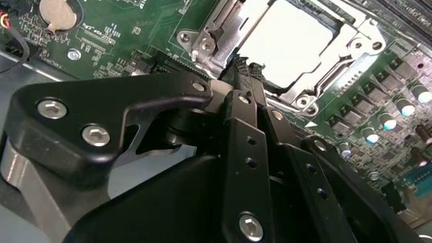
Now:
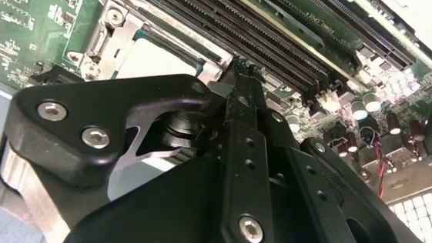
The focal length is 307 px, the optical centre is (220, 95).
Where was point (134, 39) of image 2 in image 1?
[269, 3]
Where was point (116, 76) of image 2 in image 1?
[237, 53]
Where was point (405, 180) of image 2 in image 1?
out of view
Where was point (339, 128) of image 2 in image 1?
out of view
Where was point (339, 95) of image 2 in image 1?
out of view
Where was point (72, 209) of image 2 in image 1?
on the gripper
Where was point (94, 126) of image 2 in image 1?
on the gripper
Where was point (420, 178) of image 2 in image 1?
out of view
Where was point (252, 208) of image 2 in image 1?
on the gripper
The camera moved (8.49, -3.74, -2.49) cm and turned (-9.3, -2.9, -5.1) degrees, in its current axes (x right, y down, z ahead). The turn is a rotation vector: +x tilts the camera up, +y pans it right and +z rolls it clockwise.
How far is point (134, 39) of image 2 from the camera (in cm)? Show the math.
In image 1: (269, 3)
Lens distortion: small
Without the rotation = (269, 3) rotated by (9.3, 2.9, 5.1) degrees = (300, -50)
Shift in x = 300 - 134 = 166 px
Pixels from centre = 300 - 220 = 80 px
Depth = (focal length * move right - pixels from centre * move ahead) / shift = (307 * 8.49 - 80 * (-2.49)) / 166 = (2606.43 - (-199.2)) / 166 = 2805.63 / 166 = 16.9 cm
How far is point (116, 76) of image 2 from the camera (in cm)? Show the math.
In image 1: (237, 53)
Lens distortion: small
Without the rotation = (237, 53) rotated by (9.3, 2.9, 5.1) degrees = (260, 3)
Shift in x = 260 - 116 = 144 px
Pixels from centre = 260 - 220 = 40 px
Depth = (focal length * move right - pixels from centre * move ahead) / shift = (307 * 8.49 - 40 * (-2.49)) / 144 = (2606.43 - (-99.6)) / 144 = 2706.03 / 144 = 18.8 cm
